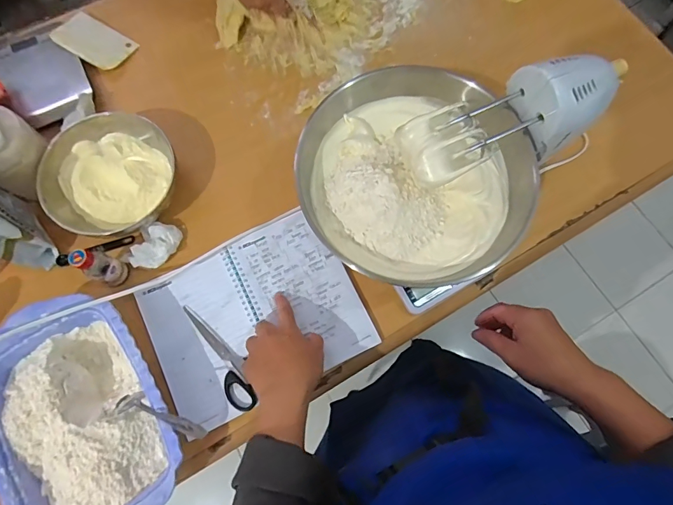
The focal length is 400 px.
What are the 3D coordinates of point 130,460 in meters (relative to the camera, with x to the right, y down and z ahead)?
(-0.227, 0.230, 0.446)

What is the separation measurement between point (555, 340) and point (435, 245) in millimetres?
155

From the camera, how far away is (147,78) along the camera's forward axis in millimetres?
636

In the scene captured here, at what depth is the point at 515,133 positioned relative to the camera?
464 mm

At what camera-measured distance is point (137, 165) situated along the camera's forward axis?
555 millimetres

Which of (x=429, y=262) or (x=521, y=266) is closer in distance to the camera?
(x=429, y=262)

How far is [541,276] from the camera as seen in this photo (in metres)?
1.450

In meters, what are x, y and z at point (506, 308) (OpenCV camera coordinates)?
(0.175, 0.057, 0.418)

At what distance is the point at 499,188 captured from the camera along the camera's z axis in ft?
1.596

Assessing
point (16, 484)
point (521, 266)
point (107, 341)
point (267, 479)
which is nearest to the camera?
point (267, 479)

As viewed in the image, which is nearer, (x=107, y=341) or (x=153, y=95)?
(x=107, y=341)

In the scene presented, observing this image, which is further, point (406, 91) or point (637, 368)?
point (637, 368)

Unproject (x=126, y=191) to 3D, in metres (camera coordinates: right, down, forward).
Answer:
(-0.282, -0.081, 0.542)

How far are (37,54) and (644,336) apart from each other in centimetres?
180.2

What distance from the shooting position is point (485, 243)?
1.514 feet

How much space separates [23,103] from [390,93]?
21.13 inches

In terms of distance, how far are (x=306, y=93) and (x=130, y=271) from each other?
370 millimetres

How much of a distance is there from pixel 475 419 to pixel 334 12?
624mm

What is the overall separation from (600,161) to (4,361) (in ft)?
2.771

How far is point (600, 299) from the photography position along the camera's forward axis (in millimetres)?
1336

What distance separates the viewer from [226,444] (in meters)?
0.497

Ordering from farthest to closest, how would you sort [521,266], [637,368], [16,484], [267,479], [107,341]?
[637,368] → [521,266] → [107,341] → [16,484] → [267,479]

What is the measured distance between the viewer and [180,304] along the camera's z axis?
1.770ft
